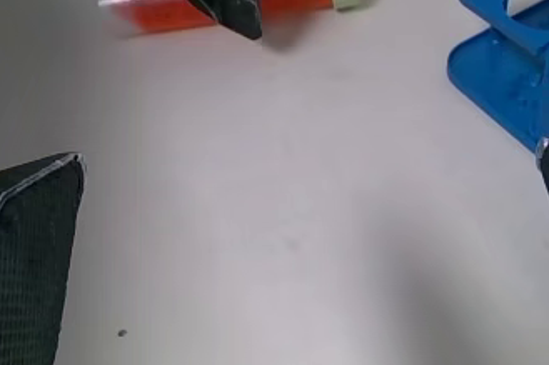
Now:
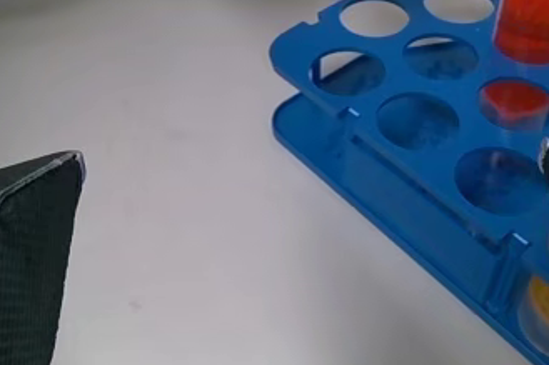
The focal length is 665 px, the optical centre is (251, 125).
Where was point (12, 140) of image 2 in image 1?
[172, 74]
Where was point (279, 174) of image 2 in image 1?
[455, 121]
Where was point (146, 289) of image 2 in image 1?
[306, 231]
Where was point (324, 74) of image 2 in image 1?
[515, 11]
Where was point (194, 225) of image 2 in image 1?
[359, 170]
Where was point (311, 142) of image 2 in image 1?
[493, 88]
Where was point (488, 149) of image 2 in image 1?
out of view
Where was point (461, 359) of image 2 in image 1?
out of view
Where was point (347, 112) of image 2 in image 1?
out of view
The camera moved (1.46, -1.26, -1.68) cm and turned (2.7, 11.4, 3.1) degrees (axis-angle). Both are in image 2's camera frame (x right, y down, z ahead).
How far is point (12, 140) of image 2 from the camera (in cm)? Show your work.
Match in image 1: (172, 74)
Lens distortion: small
Corrected for the turn = (172, 74) rotated by (-2.7, -11.4, -3.1) degrees = (31, 112)
Parallax in y = 112 − 140 = -28 px
Pixels from centre = 112 − 125 = -13 px
Depth = (focal length × move down − pixels from centre × move ahead) ÷ parallax = (665 × (-1.26) − (-13) × (-1.68)) ÷ (-28) = (-837.9 − 21.84) ÷ (-28) = -859.74 ÷ (-28) = 30.7 cm
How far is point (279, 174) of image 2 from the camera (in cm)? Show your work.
Match in image 1: (455, 121)
Lens distortion: small
Corrected for the turn = (455, 121) rotated by (-2.7, -11.4, -3.1) degrees = (317, 145)
Parallax in x = 317 − 279 = 38 px
Pixels from centre = 317 − 251 = 66 px
Depth = (focal length × move right − pixels from centre × move ahead) ÷ parallax = (665 × 1.46 − 66 × (-1.68)) ÷ 38 = (970.9 − (-110.88)) ÷ 38 = 1081.78 ÷ 38 = 28.5 cm
